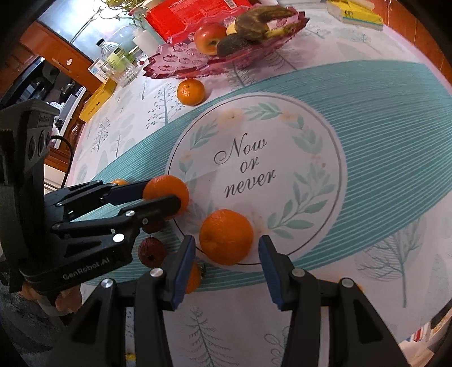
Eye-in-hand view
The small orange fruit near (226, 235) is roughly 1.6 inches across.
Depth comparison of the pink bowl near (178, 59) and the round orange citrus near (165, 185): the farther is the pink bowl.
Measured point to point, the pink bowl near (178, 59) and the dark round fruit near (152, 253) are 13.0 inches apart.
